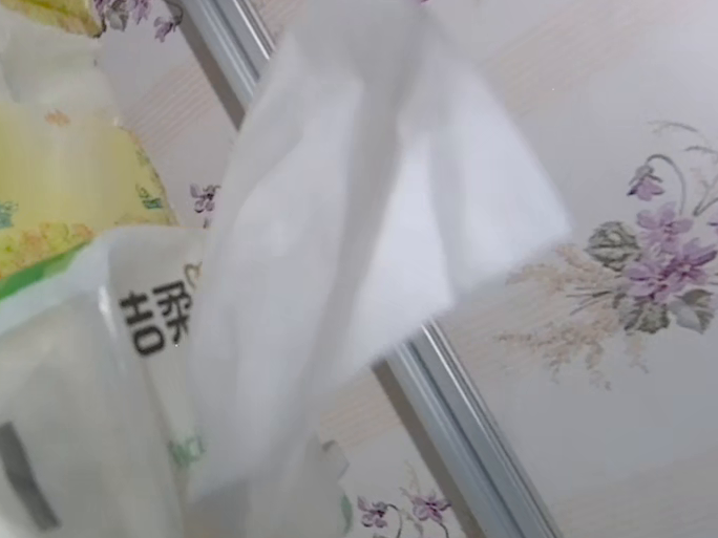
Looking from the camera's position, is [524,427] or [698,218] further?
[524,427]

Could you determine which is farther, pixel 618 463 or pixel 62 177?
pixel 618 463

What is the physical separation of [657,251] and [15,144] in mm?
369

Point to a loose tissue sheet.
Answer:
[359, 202]

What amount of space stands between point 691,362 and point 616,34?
169mm

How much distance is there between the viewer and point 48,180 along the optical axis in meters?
0.174

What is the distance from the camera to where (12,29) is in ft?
0.597

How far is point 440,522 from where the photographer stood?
49.0 centimetres

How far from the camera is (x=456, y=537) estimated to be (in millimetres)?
488

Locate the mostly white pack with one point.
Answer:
[32,439]

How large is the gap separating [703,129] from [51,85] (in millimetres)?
354

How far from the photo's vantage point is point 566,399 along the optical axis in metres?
0.466

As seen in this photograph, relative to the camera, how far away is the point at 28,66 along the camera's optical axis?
7.29 inches

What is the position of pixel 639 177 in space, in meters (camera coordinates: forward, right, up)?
(0.445, 0.140, 0.045)

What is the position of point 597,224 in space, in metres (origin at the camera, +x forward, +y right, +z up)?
(0.451, 0.122, 0.022)

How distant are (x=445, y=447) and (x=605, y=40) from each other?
22.4 cm

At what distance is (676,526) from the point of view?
46.2 centimetres

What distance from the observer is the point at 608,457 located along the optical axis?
465mm

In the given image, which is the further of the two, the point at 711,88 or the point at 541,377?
the point at 541,377
